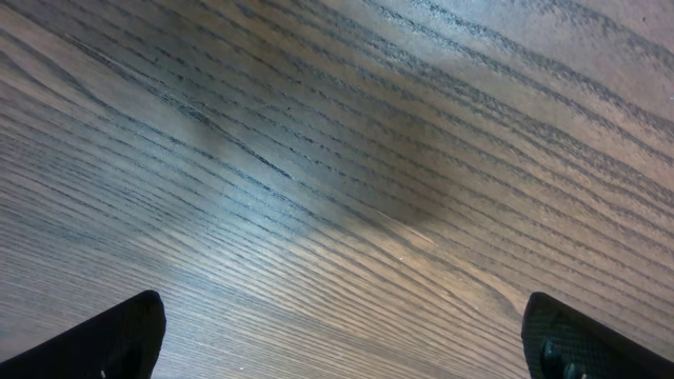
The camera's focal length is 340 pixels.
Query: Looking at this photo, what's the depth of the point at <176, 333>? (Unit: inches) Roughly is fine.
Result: The depth is 7in.
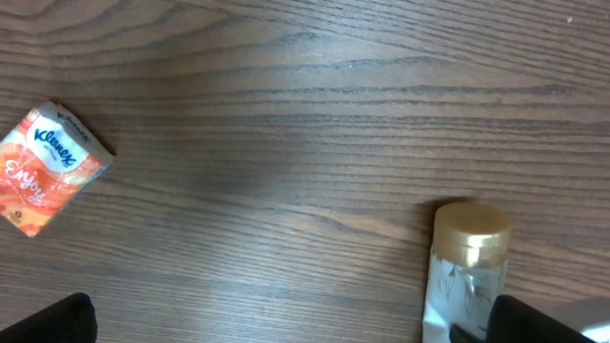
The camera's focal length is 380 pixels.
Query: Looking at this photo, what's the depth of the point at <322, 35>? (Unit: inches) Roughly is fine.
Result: The depth is 10in.
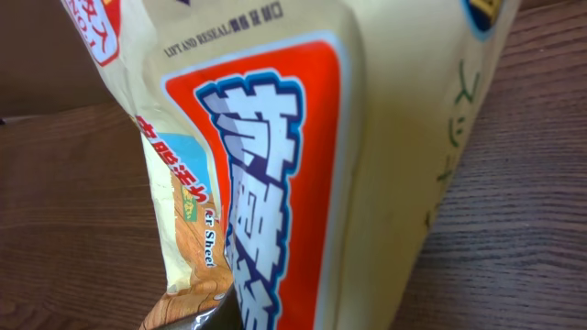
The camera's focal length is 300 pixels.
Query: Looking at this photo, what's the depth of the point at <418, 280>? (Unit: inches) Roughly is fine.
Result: The depth is 7in.
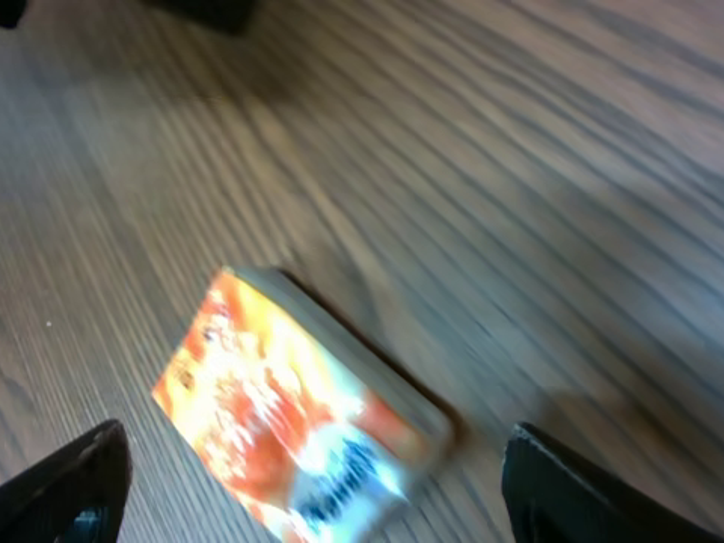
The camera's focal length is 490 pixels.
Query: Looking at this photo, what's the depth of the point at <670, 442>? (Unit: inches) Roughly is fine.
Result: The depth is 5in.
